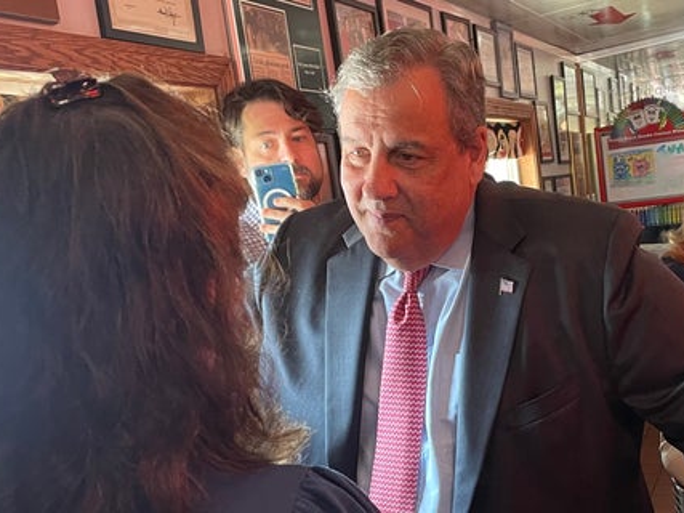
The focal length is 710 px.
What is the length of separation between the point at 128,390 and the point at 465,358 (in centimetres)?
67

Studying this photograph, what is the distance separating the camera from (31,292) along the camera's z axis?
585 mm

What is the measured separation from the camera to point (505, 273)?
1158mm

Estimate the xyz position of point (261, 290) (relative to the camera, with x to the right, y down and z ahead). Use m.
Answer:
(-0.15, 0.07, 1.37)

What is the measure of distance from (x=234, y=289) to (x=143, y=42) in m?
1.76

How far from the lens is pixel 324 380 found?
1.26 meters

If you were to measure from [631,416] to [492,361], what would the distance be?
27 cm

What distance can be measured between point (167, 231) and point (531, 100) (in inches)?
195

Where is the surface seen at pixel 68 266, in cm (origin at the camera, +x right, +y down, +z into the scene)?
(-22, 1, 58)

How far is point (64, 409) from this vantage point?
1.93 feet

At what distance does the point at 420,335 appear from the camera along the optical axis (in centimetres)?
121

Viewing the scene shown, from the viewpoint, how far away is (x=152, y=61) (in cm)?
221

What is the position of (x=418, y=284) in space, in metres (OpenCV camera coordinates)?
(0.14, 0.05, 1.24)

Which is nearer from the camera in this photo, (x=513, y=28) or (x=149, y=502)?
(x=149, y=502)

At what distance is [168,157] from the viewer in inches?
24.5

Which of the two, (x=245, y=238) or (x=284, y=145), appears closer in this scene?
(x=245, y=238)

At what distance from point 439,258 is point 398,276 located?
81mm

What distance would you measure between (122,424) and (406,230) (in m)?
0.67

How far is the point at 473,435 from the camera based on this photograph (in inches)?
43.2

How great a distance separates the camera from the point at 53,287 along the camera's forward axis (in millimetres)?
579

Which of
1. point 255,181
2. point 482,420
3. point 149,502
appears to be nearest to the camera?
point 149,502

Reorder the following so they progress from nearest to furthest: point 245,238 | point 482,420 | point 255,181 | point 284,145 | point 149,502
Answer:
point 149,502 < point 245,238 < point 482,420 < point 255,181 < point 284,145

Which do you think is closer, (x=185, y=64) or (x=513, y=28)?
(x=185, y=64)
